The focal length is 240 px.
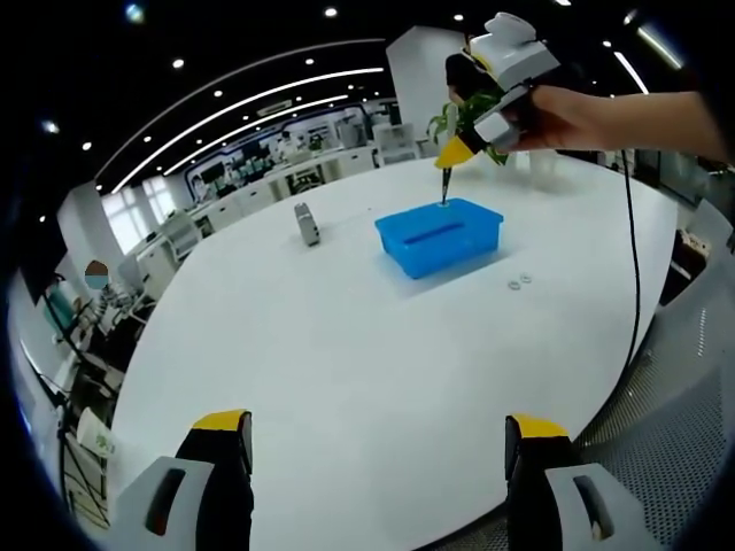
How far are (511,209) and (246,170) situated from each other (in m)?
5.509

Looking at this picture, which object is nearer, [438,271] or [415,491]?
[415,491]

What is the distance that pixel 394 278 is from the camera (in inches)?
13.14

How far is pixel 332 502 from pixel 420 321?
0.658 feet

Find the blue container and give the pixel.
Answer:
(439, 238)

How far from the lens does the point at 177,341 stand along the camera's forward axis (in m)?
0.331

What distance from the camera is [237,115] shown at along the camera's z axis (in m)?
3.418

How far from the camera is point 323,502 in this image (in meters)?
0.135

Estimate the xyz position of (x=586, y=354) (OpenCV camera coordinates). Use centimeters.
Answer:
(20.9, 5.6, 17.7)

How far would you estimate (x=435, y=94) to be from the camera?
2136mm

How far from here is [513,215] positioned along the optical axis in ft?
1.400

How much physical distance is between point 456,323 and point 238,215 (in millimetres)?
2686

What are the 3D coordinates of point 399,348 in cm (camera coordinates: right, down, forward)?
(1.8, 5.0, 24.3)

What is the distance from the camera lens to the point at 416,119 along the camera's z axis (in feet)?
8.828

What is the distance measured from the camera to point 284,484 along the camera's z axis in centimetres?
14.8

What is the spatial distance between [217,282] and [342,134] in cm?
313.5

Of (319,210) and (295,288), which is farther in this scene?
(319,210)

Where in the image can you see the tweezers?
(445, 189)

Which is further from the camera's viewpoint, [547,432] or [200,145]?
[200,145]
